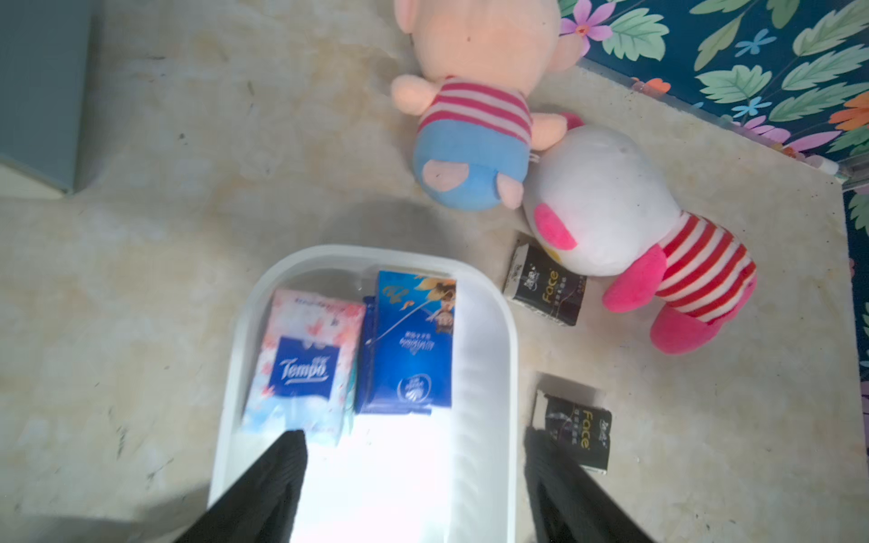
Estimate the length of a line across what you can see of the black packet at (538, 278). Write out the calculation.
True size ~ 6.9 cm
Endpoints: (510, 263), (582, 302)
Size in the image = sqrt((582 - 510)**2 + (302 - 263)**2) = 82 px
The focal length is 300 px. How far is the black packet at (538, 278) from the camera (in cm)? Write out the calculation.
Depth = focal length * true size / size in the image = 300 * 6.9 / 82 = 25.2 cm
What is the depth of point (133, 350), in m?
0.197
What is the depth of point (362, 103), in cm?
26.0
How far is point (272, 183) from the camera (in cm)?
23.3
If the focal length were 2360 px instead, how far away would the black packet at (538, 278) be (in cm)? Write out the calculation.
Depth = focal length * true size / size in the image = 2360 * 6.9 / 82 = 198.6 cm
